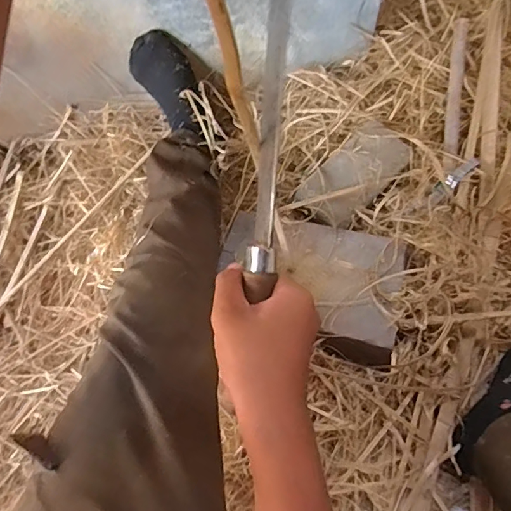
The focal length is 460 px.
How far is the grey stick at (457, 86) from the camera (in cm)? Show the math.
Opposite edges: (461, 18), (449, 153)
Real size ~ 24.5 cm
Apparent size = sqrt((461 - 449)**2 + (153 - 18)**2) = 136 px
Distance = focal length * real size / apparent size = 460 * 24.5 / 136 = 82.9 cm
